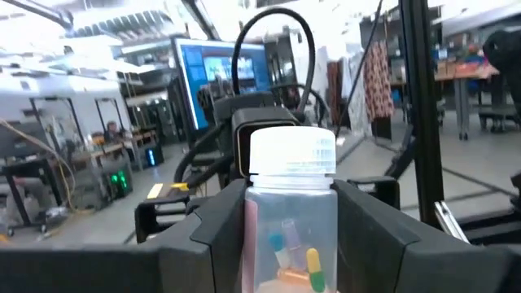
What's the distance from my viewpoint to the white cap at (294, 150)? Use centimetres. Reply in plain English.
The camera is separated from the white cap at (294, 150) by 9.1 centimetres.
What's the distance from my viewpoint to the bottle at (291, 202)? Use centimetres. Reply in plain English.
The camera is separated from the bottle at (291, 202) by 8.8 centimetres.
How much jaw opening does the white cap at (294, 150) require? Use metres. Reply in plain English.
The white cap at (294, 150) has a width of 0.017 metres.
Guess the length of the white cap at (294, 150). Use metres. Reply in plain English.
A ruler laid along the white cap at (294, 150) would read about 0.031 metres.
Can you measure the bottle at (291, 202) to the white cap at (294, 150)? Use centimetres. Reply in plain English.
The distance of the bottle at (291, 202) from the white cap at (294, 150) is about 1.8 centimetres.
